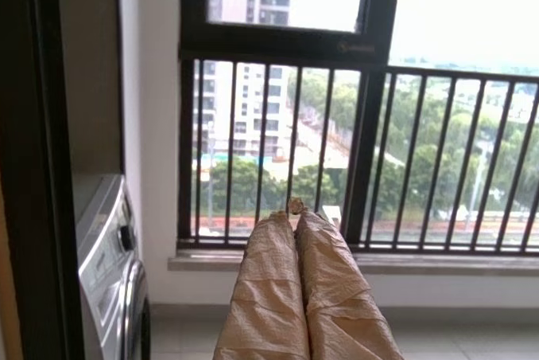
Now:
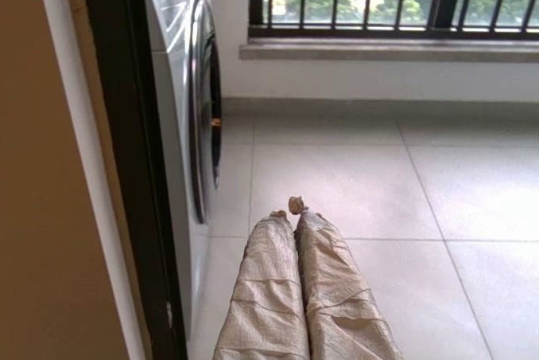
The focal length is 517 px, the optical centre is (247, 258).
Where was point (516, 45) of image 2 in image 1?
[416, 259]
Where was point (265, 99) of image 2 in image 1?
[192, 303]
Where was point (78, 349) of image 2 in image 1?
out of view
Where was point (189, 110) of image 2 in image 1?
out of view
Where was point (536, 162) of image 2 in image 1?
out of view
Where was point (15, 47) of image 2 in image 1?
out of view
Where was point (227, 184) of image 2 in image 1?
out of view
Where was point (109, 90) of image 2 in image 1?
out of view
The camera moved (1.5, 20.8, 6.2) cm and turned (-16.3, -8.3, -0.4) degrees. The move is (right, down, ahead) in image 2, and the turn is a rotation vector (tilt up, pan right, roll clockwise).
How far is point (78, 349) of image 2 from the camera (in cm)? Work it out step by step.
In image 1: out of view, so can't triangulate
Estimated depth ≈ 67.4 cm
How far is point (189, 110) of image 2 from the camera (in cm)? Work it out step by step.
In image 1: out of view, so can't triangulate
Estimated depth ≈ 94.3 cm
